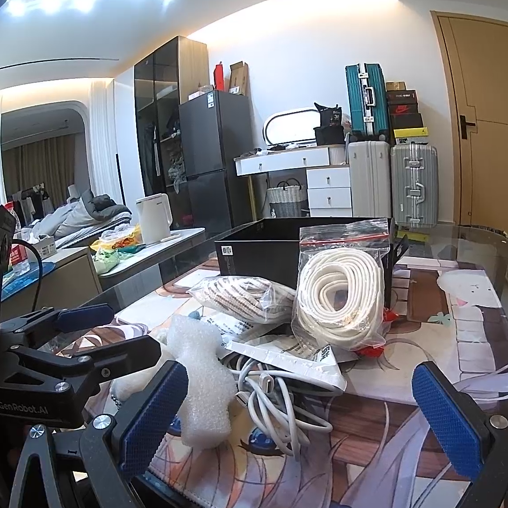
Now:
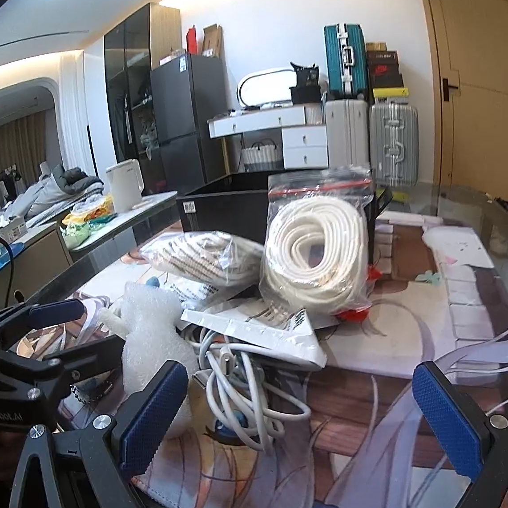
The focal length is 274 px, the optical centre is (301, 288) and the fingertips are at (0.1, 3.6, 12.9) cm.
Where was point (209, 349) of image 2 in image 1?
[248, 375]
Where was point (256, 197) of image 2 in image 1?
[288, 245]
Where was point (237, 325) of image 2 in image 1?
[274, 355]
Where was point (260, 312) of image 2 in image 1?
[291, 346]
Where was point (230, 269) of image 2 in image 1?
[268, 310]
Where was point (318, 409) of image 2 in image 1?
[338, 428]
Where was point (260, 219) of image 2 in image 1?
[291, 266]
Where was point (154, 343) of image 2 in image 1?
[199, 367]
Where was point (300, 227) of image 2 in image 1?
[327, 274]
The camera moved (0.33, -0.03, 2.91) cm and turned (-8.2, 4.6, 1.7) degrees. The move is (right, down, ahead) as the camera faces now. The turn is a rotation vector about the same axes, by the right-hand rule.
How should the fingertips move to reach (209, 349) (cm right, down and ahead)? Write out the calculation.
Same point in image 1: (248, 375)
Lens distortion: too large to triangulate
Estimated depth ~ 13.2 cm
Right of the camera ~ -4.7 cm
Down from the camera ~ 3.1 cm
From the fingertips = (right, down, depth) - fingertips = (-4.7, 3.1, 13.2) - (0.1, 3.6, 12.9) = (-4.8, -0.5, 0.3) cm
Would closing now pinch that exact spot? maybe
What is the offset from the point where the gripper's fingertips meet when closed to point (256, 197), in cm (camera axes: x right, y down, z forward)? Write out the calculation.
Same point in image 1: (288, 245)
Lens distortion: small
Corrected for the turn = (288, 245) rotated by (8.2, -4.6, -1.7) degrees = (263, 204)
Parallax in x = 263 - 256 = 7 px, too small to triangulate
Estimated depth ~ 20.7 cm
Right of the camera ~ -3.5 cm
Down from the camera ~ -7.2 cm
From the fingertips = (right, down, depth) - fingertips = (-3.5, -7.2, 20.7) - (0.1, 3.6, 12.9) = (-3.6, -10.8, 7.8) cm
Would closing now pinch that exact spot? no
